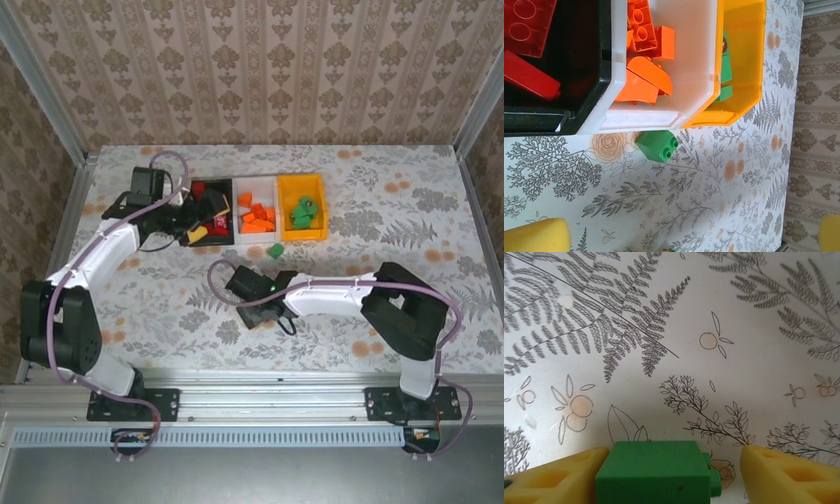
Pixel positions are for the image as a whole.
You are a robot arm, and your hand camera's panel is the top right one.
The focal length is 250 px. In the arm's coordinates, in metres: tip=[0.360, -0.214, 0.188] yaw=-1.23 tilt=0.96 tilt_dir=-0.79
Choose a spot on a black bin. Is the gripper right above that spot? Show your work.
Black bin: pixel (530, 121)
Going straight down, the gripper lands at: (522, 168)
Offset right in the image ~ -0.006 m, ignoring height (the point only appears right of the landing spot because of the viewpoint)
Offset up in the image ~ 0.038 m
Image right, in the arm's axes = (cos(yaw), sin(yaw)) = (cos(-1.23), sin(-1.23)) = (0.334, -0.942)
Image up, in the arm's axes = (-sin(yaw), cos(yaw)) = (0.942, 0.334)
Move = offset right * image right + offset up * image up = -0.006 * (0.334, -0.942) + 0.038 * (0.942, 0.334) = (0.034, 0.018) m
New position = tip + move = (0.360, -0.214) + (0.034, 0.018) = (0.394, -0.196) m
Distance to move = sqrt(0.034**2 + 0.018**2) = 0.038 m
Lined up (within 0.02 m)? 0.038 >= 0.02, so no
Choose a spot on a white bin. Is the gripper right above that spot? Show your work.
White bin: pixel (693, 102)
Going straight down, the gripper lands at: (522, 168)
Offset right in the image ~ 0.140 m
Offset up in the image ~ 0.052 m
Image right, in the arm's axes = (cos(yaw), sin(yaw)) = (cos(-1.23), sin(-1.23)) = (0.334, -0.942)
Image up, in the arm's axes = (-sin(yaw), cos(yaw)) = (0.942, 0.334)
Move = offset right * image right + offset up * image up = 0.140 * (0.334, -0.942) + 0.052 * (0.942, 0.334) = (0.096, -0.115) m
New position = tip + move = (0.360, -0.214) + (0.096, -0.115) = (0.456, -0.329) m
Distance to move = sqrt(0.096**2 + (-0.115)**2) = 0.150 m
Lined up (within 0.02 m)? 0.150 >= 0.02, so no
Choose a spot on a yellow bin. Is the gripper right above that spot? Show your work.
Yellow bin: pixel (745, 57)
Going straight down, the gripper lands at: (522, 168)
Offset right in the image ~ 0.264 m
Offset up in the image ~ 0.116 m
Image right, in the arm's axes = (cos(yaw), sin(yaw)) = (cos(-1.23), sin(-1.23)) = (0.334, -0.942)
Image up, in the arm's axes = (-sin(yaw), cos(yaw)) = (0.942, 0.334)
Move = offset right * image right + offset up * image up = 0.264 * (0.334, -0.942) + 0.116 * (0.942, 0.334) = (0.197, -0.210) m
New position = tip + move = (0.360, -0.214) + (0.197, -0.210) = (0.557, -0.424) m
Distance to move = sqrt(0.197**2 + (-0.210)**2) = 0.288 m
Lined up (within 0.02 m)? 0.288 >= 0.02, so no
